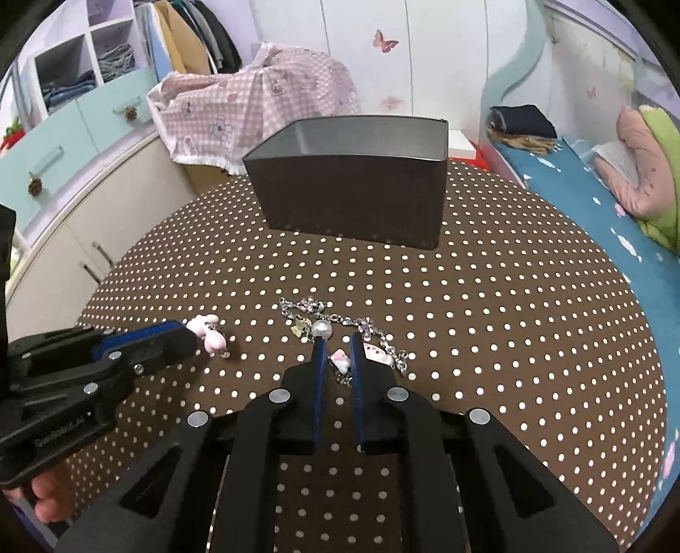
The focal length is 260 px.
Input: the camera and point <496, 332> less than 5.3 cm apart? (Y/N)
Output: N
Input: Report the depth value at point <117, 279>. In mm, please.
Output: 223 mm
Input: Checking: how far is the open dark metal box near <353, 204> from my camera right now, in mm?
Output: 170 mm
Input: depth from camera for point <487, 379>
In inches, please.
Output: 4.4 in
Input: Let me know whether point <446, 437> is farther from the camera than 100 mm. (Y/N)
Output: N
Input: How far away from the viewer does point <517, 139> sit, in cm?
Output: 83.6 cm
